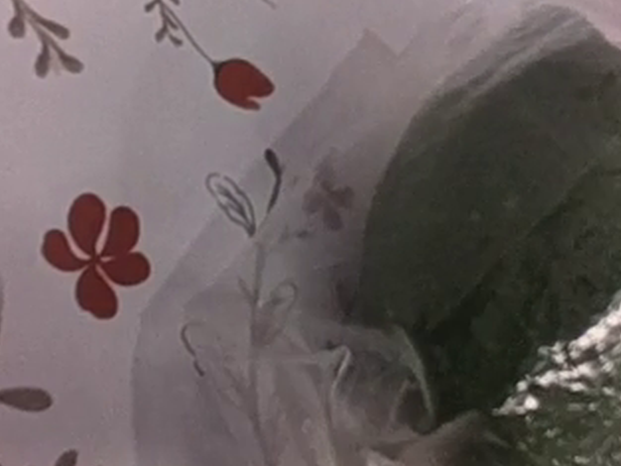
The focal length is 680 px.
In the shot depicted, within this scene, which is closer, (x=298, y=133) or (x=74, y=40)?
(x=74, y=40)

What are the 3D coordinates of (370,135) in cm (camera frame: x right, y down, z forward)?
(1.2, -1.9, 13.2)

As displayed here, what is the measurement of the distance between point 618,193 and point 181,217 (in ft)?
0.218

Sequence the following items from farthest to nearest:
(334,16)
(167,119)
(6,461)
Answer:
1. (334,16)
2. (167,119)
3. (6,461)

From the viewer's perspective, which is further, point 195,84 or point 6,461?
point 195,84

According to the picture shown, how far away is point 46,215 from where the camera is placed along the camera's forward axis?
0.302 ft

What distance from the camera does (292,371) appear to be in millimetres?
109

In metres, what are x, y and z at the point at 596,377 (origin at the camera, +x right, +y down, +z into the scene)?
(0.042, 0.022, 0.092)

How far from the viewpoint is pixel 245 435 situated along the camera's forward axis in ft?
0.355

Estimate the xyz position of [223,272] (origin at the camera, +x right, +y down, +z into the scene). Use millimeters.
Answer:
(-14, 6, 109)

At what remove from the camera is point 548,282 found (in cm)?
9.1

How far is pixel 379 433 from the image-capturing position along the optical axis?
4.14 inches

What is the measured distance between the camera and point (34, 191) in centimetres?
9.1

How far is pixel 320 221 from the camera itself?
0.121 meters

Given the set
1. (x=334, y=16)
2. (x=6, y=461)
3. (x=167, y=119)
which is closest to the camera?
(x=6, y=461)

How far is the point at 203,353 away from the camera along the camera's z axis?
105mm

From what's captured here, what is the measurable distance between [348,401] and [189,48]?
0.208 feet

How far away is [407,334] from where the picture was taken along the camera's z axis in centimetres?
10.1

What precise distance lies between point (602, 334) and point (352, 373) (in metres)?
0.039

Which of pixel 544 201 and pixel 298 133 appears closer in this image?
pixel 544 201

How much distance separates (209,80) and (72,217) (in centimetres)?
3.4

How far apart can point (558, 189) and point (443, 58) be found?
0.068m
